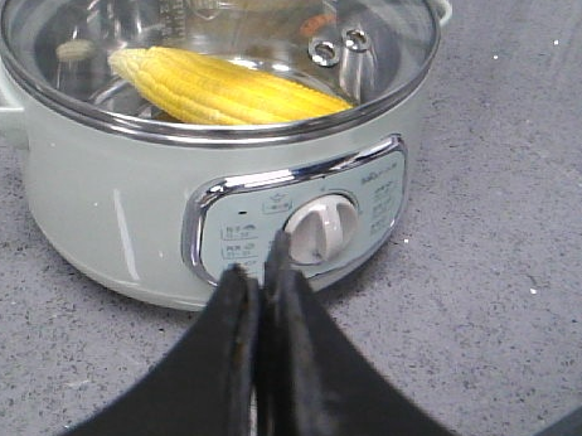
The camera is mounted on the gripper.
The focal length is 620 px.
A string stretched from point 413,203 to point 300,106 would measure 129 mm.
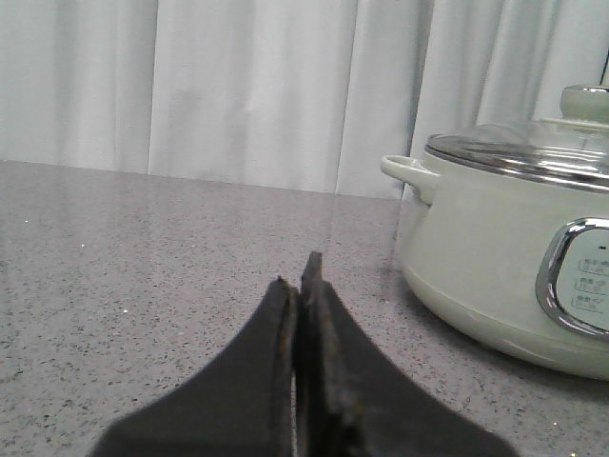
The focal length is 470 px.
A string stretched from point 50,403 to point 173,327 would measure 95 mm.
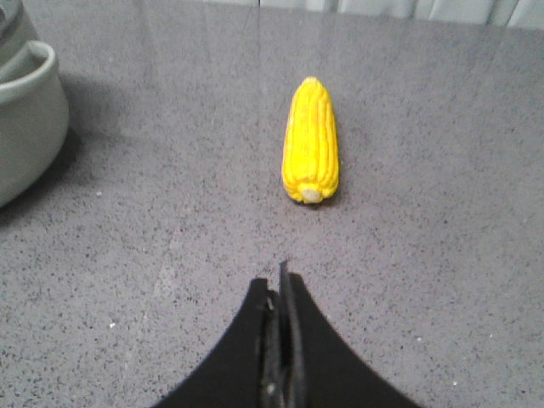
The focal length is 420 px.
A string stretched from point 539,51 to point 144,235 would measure 598 mm.
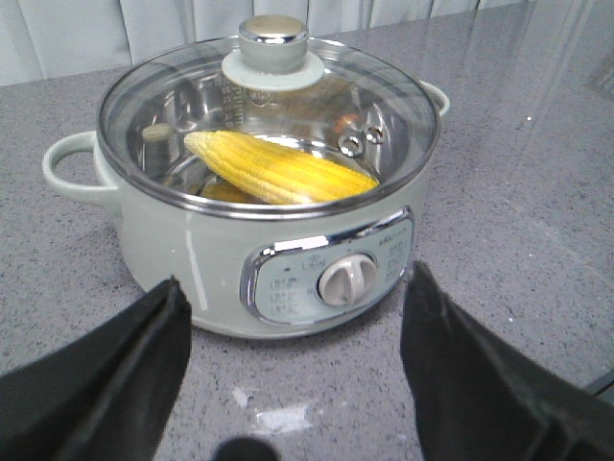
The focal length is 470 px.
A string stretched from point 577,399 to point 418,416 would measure 39 mm.
